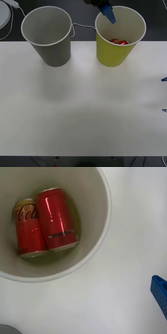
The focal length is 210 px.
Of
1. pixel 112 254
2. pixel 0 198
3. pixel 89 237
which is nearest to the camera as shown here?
pixel 89 237

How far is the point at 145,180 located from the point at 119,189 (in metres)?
0.079

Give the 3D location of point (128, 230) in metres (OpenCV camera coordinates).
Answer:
(0.114, -0.051, 0.539)

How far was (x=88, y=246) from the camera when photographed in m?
0.312

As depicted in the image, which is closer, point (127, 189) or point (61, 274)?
point (61, 274)

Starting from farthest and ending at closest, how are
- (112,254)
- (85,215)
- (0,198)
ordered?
(112,254) > (85,215) > (0,198)

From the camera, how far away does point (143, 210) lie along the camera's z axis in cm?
55.0

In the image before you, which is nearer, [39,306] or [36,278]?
[36,278]

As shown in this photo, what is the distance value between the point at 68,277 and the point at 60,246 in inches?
5.31

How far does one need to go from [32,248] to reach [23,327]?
0.191 m

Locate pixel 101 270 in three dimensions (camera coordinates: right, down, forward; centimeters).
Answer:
(4.3, 4.7, 52.0)

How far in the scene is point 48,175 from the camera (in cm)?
39.1

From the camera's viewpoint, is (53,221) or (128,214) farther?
(128,214)

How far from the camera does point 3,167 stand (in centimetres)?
32.1

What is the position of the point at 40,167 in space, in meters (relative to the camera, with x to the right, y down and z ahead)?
(-0.077, -0.150, 0.363)

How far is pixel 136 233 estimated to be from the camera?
0.541m

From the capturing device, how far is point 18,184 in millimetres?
392

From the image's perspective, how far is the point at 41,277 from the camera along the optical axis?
0.879ft

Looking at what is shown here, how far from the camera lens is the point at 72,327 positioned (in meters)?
0.498

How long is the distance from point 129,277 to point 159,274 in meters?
0.077

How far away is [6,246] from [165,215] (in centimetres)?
40.6

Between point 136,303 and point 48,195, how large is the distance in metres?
0.324

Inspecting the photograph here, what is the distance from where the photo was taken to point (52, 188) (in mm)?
414
